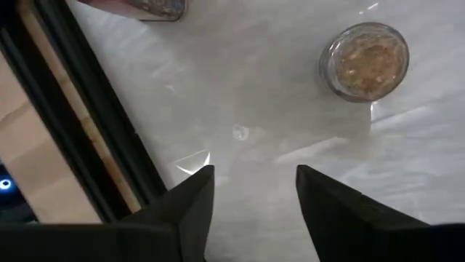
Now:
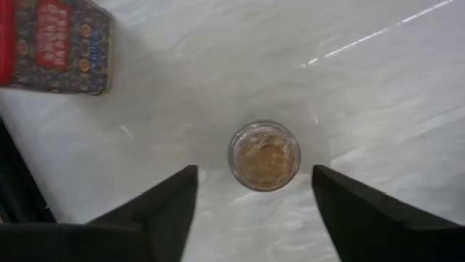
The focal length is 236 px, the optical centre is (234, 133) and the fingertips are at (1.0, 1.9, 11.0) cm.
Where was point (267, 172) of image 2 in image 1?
[370, 77]
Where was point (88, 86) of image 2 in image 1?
[169, 8]
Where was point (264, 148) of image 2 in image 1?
[369, 50]
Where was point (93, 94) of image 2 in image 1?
[171, 19]
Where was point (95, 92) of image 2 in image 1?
[174, 17]
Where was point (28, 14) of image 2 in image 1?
out of view
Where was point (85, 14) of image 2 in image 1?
out of view
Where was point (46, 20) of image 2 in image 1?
out of view
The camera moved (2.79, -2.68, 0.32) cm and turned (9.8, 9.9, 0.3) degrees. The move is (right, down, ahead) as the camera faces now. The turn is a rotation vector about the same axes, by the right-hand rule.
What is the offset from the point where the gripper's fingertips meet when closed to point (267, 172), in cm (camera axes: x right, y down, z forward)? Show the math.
Match in image 1: (370, 77)
Lens distortion: small
Without the rotation = (370, 77) rotated by (-9.8, -9.9, -0.3) degrees = (317, 121)
Shift in y = 121 - 172 = -51 px
Pixels from centre = 121 - 133 = -12 px
Depth = (focal length * move down - pixels from centre * move ahead) / shift = (236 * (-2.68) - (-12) * 0.32) / (-51) = (-632.48 - (-3.84)) / (-51) = -628.64 / (-51) = 12.3 cm
Right of the camera = (x - centre x) * depth / focal length = (267 - 234) * 12.3 / 236 = 1.7 cm
Down from the camera = (y - centre y) * depth / focal length = (172 - 133) * 12.3 / 236 = 2.0 cm
From the fingertips = (right, down, depth) - fingertips = (1.7, 2.0, 12.3) - (1.0, 1.9, 11.0) = (0.7, 0.1, 1.3) cm
Between the fingers? maybe
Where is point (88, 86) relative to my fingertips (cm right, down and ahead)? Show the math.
Match in image 1: (169, 8)
Lens distortion: small
Without the rotation = (169, 8) rotated by (-9.8, -9.9, -0.3) degrees = (129, 50)
Shift in x = 129 - 88 = 41 px
Pixels from centre = 129 - 234 = -105 px
Depth = (focal length * move right - pixels from centre * move ahead) / shift = (236 * 2.79 - (-105) * 0.32) / 41 = (658.44 - (-33.6)) / 41 = 692.04 / 41 = 16.9 cm
Right of the camera = (x - centre x) * depth / focal length = (88 - 234) * 16.9 / 236 = -10.5 cm
Down from the camera = (y - centre y) * depth / focal length = (86 - 133) * 16.9 / 236 = -3.4 cm
From the fingertips = (right, down, depth) - fingertips = (-10.5, -3.4, 16.9) - (1.0, 1.9, 11.0) = (-11.5, -5.3, 5.9) cm
Between the fingers? no
